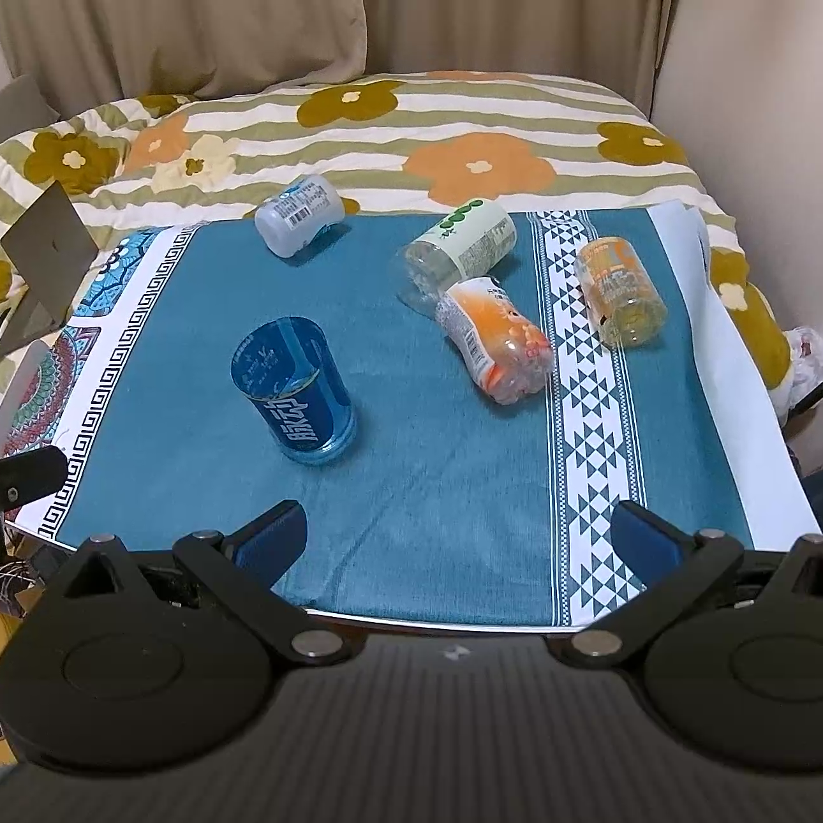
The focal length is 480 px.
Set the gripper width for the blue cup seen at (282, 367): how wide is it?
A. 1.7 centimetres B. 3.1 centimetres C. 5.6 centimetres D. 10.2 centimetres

C.

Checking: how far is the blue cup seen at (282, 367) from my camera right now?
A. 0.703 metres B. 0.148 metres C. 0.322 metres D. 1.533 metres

C.

